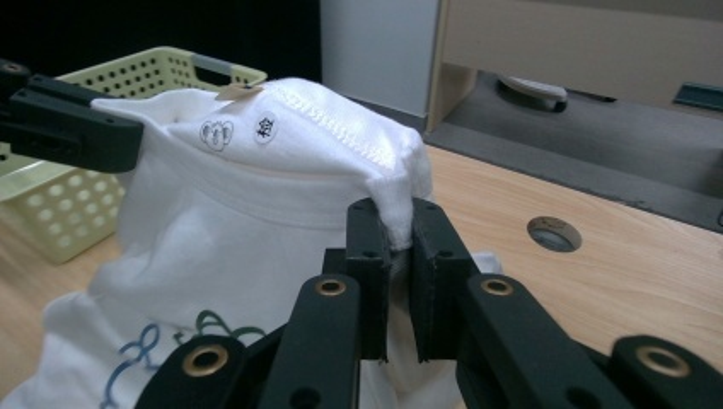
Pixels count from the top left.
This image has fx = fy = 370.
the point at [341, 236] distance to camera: 11.4 centimeters
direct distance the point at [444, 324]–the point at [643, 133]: 194.4 centimeters
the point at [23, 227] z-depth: 29.7 centimeters
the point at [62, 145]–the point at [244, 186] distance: 7.0 centimeters
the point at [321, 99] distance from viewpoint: 12.2 centimeters
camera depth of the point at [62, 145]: 13.2 centimeters
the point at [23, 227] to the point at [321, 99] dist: 31.7 centimeters
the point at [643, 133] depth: 157.6 centimeters
